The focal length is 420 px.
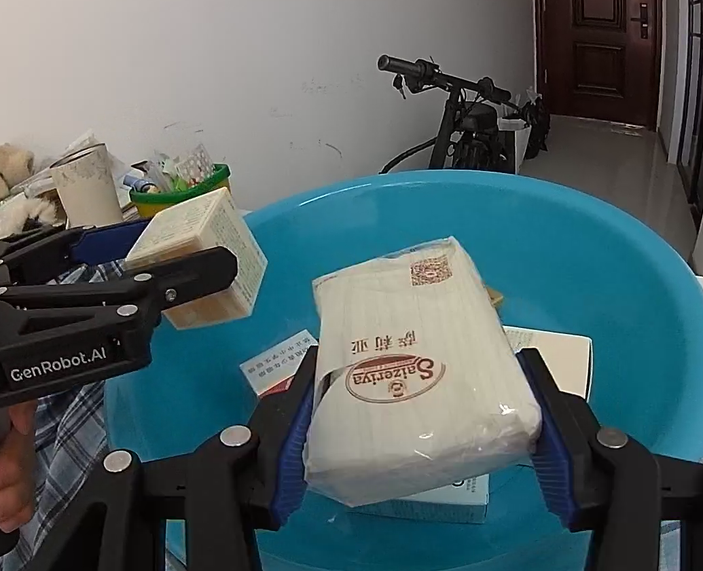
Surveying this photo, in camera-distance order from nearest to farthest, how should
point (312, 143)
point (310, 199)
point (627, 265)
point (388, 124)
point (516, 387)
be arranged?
point (516, 387), point (627, 265), point (310, 199), point (312, 143), point (388, 124)

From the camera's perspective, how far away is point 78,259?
18.6 cm

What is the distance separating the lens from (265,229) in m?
0.345

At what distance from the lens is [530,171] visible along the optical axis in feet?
8.210

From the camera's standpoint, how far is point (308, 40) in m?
1.056

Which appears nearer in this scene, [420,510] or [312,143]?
[420,510]

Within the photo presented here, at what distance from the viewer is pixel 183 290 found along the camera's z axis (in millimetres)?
157

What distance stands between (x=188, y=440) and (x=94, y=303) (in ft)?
0.386

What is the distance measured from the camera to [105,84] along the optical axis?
64.3 centimetres

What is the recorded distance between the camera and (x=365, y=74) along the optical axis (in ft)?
4.328

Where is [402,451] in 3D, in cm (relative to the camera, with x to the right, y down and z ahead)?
(1.0, 3.6, 8.6)

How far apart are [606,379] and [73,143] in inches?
31.32

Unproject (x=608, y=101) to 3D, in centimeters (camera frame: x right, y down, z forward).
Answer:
(233.5, -169.0, 304.6)

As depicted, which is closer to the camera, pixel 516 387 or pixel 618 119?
pixel 516 387

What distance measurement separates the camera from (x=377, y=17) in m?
1.274

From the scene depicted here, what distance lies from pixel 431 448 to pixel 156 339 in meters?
0.213

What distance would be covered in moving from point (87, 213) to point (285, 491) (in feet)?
1.640

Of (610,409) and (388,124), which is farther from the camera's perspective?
(388,124)

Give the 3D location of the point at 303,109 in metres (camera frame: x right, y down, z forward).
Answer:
(-0.150, -0.503, 1.135)

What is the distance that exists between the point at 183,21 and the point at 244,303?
0.850 meters

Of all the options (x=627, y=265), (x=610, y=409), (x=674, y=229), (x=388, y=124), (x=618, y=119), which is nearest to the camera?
(x=610, y=409)

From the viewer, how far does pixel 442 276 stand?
0.121 meters

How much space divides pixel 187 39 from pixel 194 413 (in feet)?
2.771
